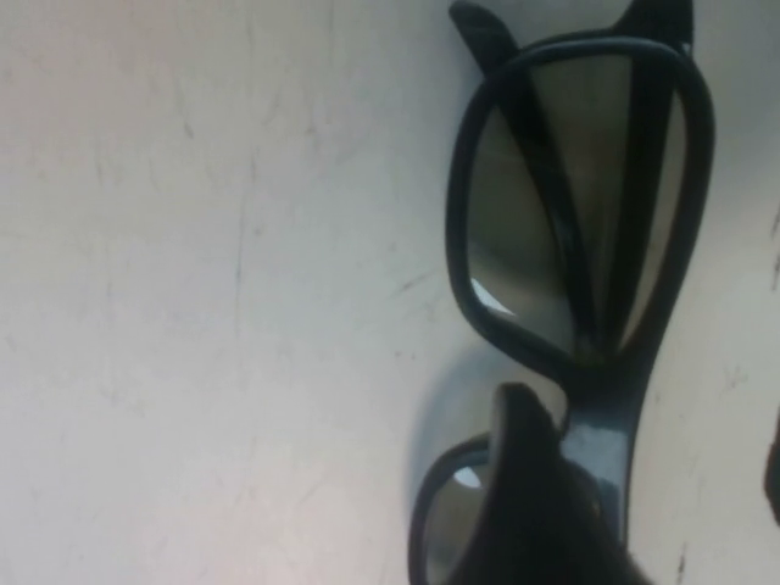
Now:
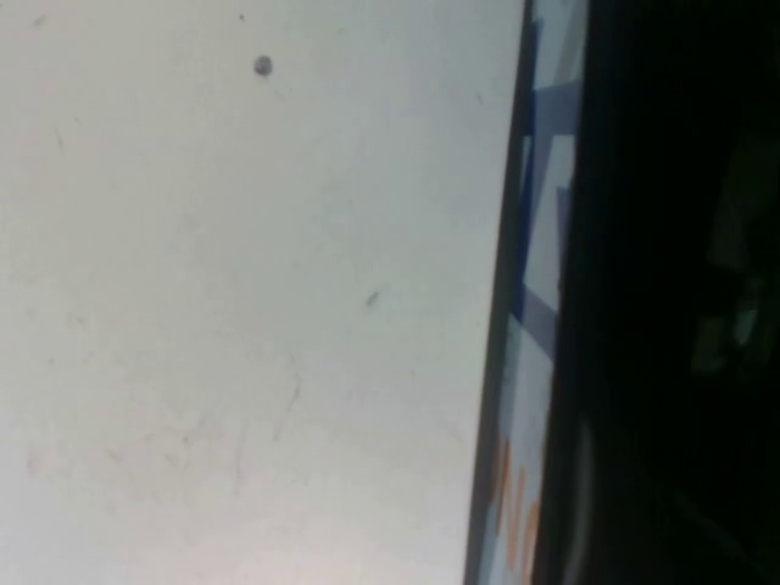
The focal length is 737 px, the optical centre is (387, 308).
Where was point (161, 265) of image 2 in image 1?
out of view
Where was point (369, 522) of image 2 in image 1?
out of view
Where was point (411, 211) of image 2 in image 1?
out of view
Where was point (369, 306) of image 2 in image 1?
out of view
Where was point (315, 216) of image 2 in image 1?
out of view
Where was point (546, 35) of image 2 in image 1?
out of view
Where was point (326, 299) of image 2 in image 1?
out of view
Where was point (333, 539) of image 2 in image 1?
out of view
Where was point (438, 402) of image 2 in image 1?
out of view
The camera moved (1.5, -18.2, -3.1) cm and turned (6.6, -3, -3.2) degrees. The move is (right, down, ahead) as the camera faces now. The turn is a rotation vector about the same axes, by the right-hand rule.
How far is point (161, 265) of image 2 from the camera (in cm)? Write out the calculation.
Same point in image 1: out of view, so can't triangulate
Depth ≈ 14.5 cm
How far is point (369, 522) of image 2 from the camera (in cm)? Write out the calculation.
Same point in image 1: out of view, so can't triangulate
Depth ≈ 15.6 cm
